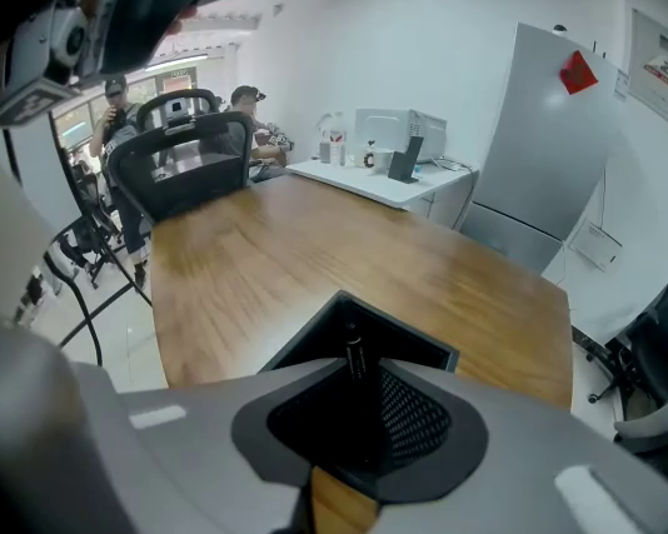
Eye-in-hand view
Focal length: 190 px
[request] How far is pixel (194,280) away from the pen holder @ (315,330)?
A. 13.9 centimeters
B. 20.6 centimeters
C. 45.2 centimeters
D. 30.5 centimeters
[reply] D. 30.5 centimeters
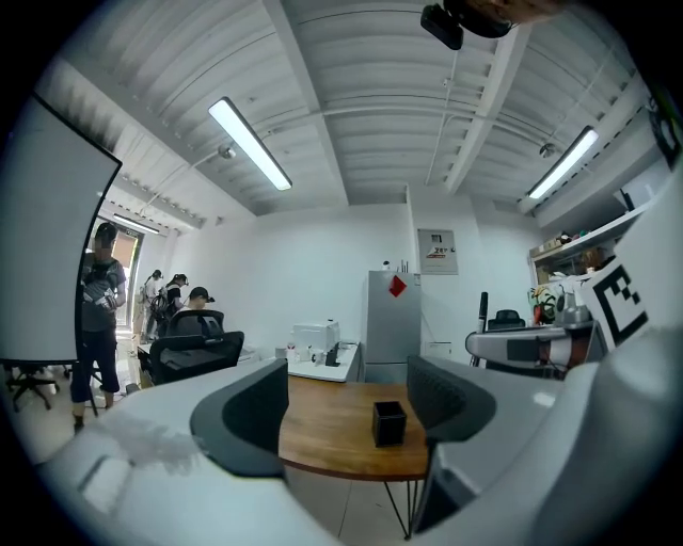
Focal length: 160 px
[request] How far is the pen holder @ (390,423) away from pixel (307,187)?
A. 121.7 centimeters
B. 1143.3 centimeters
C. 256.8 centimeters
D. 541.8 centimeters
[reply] C. 256.8 centimeters
